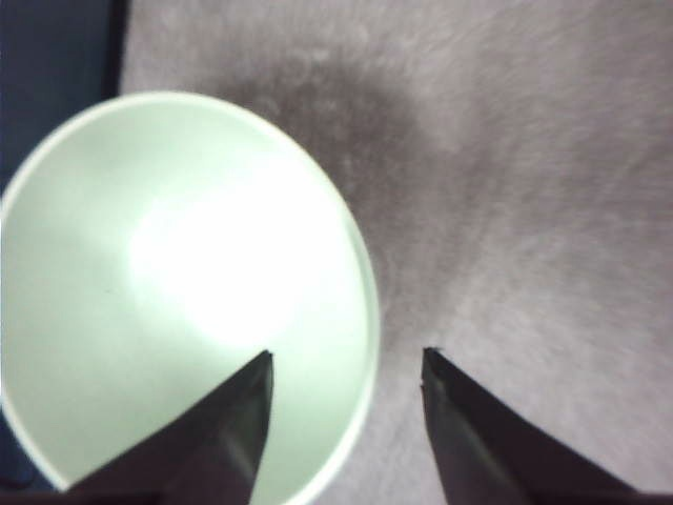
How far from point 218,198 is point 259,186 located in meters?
0.019

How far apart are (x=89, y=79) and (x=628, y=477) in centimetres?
26.0

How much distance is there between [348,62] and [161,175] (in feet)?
0.280

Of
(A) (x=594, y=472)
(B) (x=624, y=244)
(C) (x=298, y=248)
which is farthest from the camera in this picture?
(C) (x=298, y=248)

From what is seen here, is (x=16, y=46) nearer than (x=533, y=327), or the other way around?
(x=533, y=327)

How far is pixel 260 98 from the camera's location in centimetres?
19.2

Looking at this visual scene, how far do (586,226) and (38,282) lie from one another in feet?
0.651

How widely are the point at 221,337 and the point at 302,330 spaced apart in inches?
1.45

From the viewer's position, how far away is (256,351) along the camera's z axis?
0.651 ft

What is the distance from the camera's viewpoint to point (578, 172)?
16.5 cm

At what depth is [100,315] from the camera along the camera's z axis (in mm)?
196

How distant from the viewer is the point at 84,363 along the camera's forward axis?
186 millimetres

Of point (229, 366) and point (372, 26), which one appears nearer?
point (372, 26)

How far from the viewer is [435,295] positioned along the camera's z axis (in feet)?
0.587

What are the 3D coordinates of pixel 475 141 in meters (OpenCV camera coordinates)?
(0.047, -0.040, 0.173)

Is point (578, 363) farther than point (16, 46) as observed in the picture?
No

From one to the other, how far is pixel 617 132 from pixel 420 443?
13.2 centimetres

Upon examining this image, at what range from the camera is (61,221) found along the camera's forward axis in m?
0.178

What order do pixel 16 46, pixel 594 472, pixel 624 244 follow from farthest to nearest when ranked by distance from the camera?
1. pixel 16 46
2. pixel 624 244
3. pixel 594 472

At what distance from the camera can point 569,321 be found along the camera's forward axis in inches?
6.62

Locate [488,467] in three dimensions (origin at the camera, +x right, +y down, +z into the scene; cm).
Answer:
(2.3, 3.5, 7.8)

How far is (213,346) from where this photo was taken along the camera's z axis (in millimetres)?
203

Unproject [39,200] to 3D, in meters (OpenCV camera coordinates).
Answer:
(-0.107, -0.018, 0.168)
